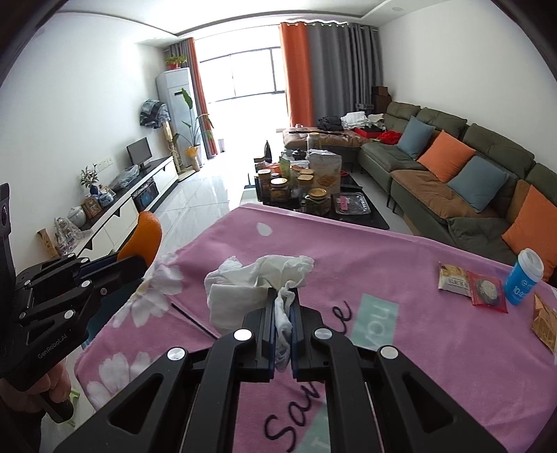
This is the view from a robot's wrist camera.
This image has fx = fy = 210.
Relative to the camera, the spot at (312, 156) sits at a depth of 3 feet.
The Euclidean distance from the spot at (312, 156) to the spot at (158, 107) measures 9 feet.
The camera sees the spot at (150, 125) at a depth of 7 feet.
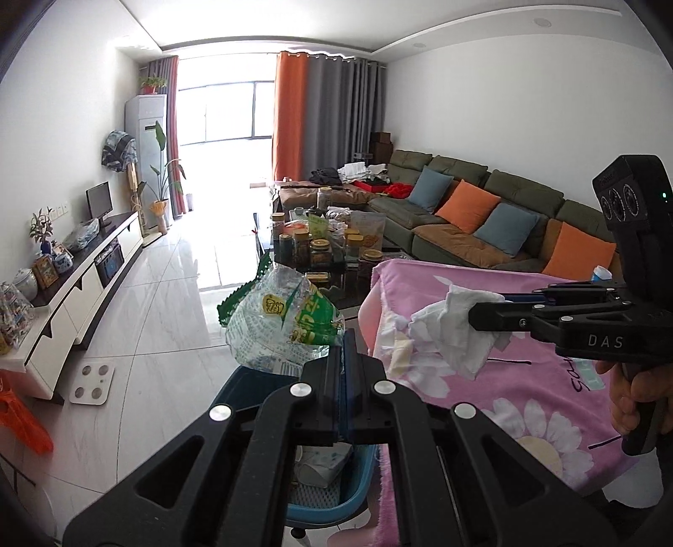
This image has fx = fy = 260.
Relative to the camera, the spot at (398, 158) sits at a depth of 9 feet.
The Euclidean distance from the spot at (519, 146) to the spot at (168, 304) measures 10 feet.
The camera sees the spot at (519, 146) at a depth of 5 feet.
